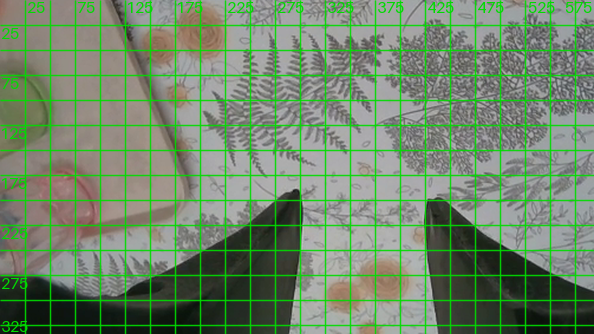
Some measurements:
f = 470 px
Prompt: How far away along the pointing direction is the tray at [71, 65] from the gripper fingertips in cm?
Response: about 21.2 centimeters

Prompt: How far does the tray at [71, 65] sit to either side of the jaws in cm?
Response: left by 24.4 centimeters

